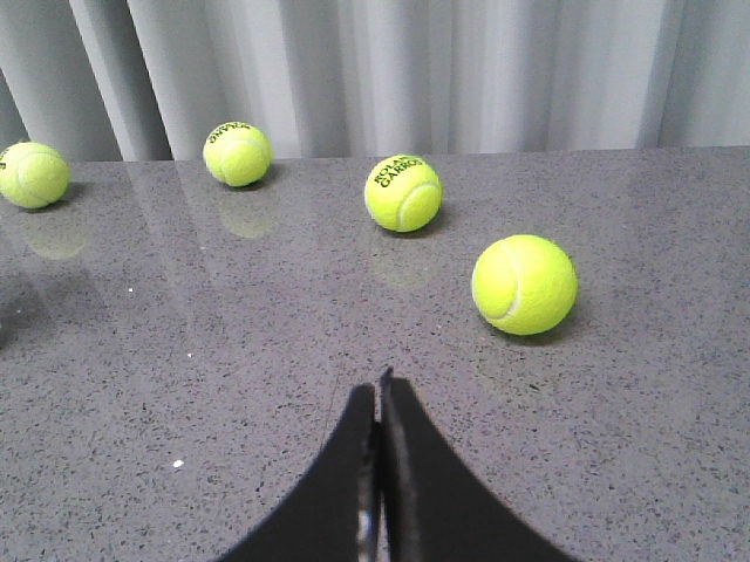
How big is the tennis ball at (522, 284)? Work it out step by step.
True size: about 6.6 cm
Endpoints: (471, 284), (577, 284)
Apparent size = 577 - 471 = 106 px
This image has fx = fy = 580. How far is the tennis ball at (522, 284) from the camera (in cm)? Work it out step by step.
Depth = focal length * true size / apparent size = 580 * 6.6 / 106 = 36.1 cm
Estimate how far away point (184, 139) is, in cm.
70.1
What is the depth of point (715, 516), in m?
0.277
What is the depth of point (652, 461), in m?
0.305
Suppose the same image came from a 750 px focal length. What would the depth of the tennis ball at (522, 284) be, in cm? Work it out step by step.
Depth = focal length * true size / apparent size = 750 * 6.6 / 106 = 46.7 cm
